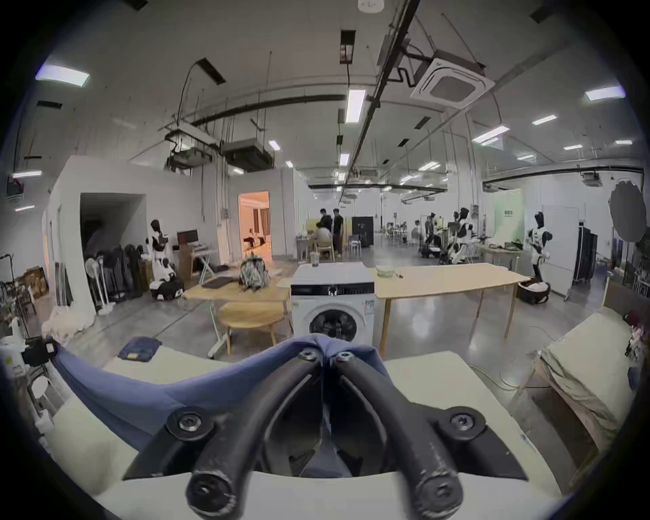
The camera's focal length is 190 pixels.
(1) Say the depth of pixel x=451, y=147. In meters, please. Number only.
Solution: 4.77
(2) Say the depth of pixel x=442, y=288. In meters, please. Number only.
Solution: 1.31
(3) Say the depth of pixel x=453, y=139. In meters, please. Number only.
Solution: 4.57
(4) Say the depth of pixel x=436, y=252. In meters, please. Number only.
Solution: 5.53
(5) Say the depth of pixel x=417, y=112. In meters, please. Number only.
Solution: 4.97
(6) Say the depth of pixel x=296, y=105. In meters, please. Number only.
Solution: 5.01
